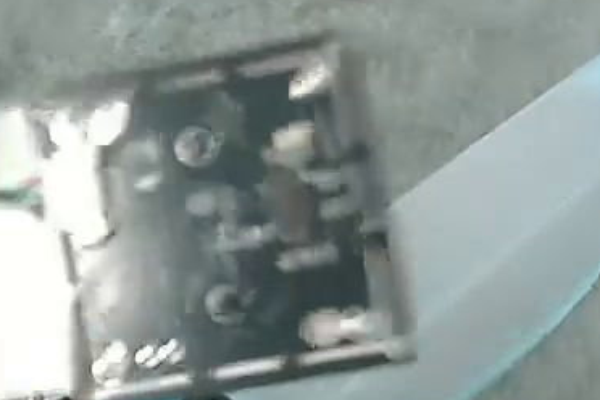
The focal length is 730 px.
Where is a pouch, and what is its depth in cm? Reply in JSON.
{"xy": [508, 241], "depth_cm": 30.6}
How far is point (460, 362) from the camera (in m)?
0.297
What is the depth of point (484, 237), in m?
0.304
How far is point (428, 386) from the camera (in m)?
0.293
